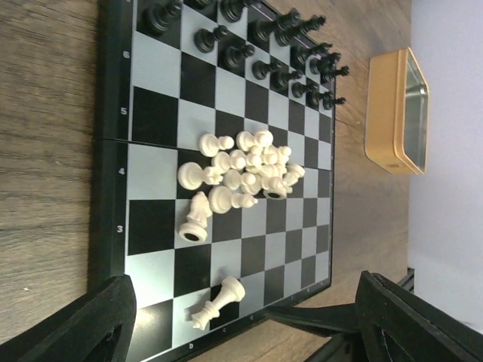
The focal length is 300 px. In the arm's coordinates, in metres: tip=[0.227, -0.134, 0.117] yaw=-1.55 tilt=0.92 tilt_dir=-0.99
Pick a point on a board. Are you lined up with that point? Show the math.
Board: at (167, 93)
Going straight down, the gripper lands at: (113, 249)
Gap right in the image ≈ 0.034 m
Gap up in the image ≈ 0.091 m
Image right, in the arm's axes = (cos(yaw), sin(yaw)) = (cos(-1.55), sin(-1.55)) = (0.021, -1.000)
Image up, in the arm's axes = (-sin(yaw), cos(yaw)) = (1.000, 0.021)
Move = gap right × image right + gap up × image up = 0.034 × (0.021, -1.000) + 0.091 × (1.000, 0.021) = (0.092, -0.032) m
New position = tip + move = (0.227, -0.134) + (0.092, -0.032) = (0.319, -0.166) m
Distance to move = √(0.092² + (-0.032)²) = 0.097 m
Lined up (within 0.02 m)? 0.097 ≥ 0.02, so no
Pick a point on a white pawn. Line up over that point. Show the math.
White pawn: at (210, 145)
Going straight down, the gripper lands at: (113, 249)
Gap right in the image ≈ 0.061 m
Gap up in the image ≈ 0.061 m
Image right, in the arm's axes = (cos(yaw), sin(yaw)) = (cos(-1.55), sin(-1.55)) = (0.021, -1.000)
Image up, in the arm's axes = (-sin(yaw), cos(yaw)) = (1.000, 0.021)
Move = gap right × image right + gap up × image up = 0.061 × (0.021, -1.000) + 0.061 × (1.000, 0.021) = (0.062, -0.060) m
New position = tip + move = (0.227, -0.134) + (0.062, -0.060) = (0.289, -0.194) m
Distance to move = √(0.062² + (-0.060)²) = 0.086 m
Lined up before the move (within 0.02 m)? 0.086 ≥ 0.02, so no
